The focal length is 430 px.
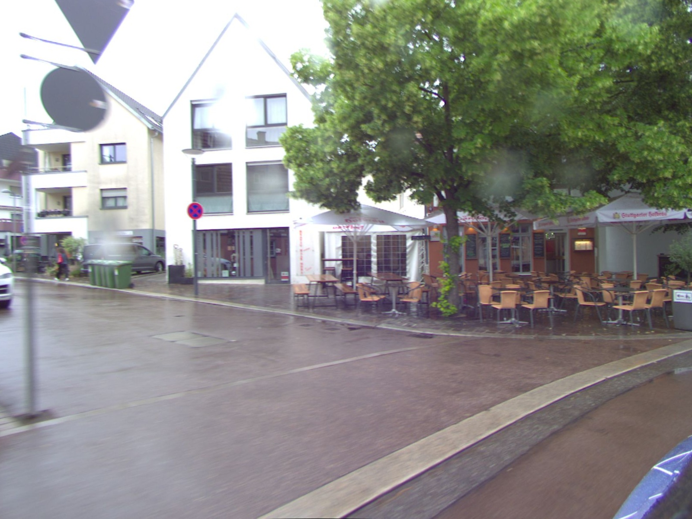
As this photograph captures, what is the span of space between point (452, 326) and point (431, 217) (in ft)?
20.7

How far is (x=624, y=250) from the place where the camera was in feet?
74.5

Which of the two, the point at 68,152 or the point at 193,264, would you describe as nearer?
the point at 193,264

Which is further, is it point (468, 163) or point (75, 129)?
point (468, 163)

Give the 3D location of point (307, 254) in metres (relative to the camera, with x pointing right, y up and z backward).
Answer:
(-1.67, 0.18, -18.26)

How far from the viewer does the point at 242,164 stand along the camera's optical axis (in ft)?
60.3

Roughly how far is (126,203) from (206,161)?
1162cm

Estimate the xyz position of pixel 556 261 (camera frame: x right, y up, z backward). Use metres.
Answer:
(8.92, -0.08, -18.75)

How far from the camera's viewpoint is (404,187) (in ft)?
37.0

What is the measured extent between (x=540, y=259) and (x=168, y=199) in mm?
15814

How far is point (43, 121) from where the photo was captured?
12.1 ft

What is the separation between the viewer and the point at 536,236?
1733 cm

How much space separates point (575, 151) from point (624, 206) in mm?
2207

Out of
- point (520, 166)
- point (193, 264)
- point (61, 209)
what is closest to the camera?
point (520, 166)

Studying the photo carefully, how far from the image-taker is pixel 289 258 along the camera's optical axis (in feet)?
60.3

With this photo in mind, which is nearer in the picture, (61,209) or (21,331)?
(21,331)

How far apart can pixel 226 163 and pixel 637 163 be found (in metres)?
16.7

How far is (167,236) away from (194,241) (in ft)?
4.04

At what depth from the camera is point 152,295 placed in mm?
14640

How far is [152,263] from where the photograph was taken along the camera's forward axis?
79.1 ft

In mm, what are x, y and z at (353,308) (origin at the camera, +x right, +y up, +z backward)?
(196, -1281, -11738)

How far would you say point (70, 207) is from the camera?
29.5 m

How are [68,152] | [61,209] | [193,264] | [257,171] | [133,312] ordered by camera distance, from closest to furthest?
[133,312], [193,264], [257,171], [61,209], [68,152]
